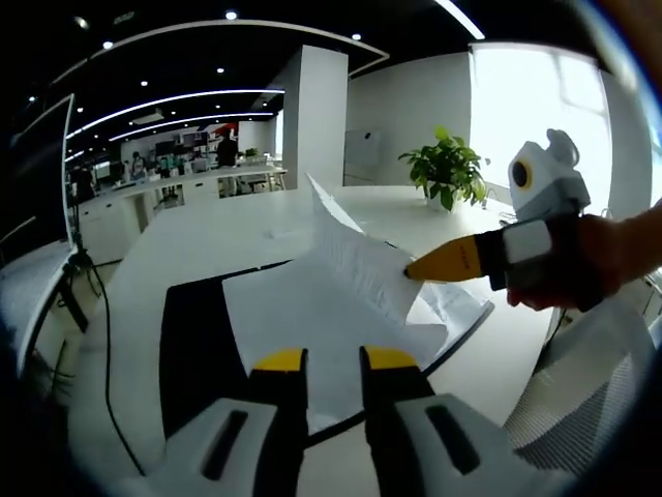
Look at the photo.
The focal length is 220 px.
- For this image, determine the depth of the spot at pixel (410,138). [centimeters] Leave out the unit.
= 268.6
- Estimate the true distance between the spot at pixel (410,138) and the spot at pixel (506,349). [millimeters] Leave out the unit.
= 3125
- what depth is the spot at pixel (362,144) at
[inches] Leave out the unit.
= 130.0
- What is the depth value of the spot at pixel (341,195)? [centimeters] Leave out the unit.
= 103.4
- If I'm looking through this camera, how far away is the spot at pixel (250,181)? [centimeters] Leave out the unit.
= 395.8
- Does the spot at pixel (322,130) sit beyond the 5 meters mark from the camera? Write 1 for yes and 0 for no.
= 0
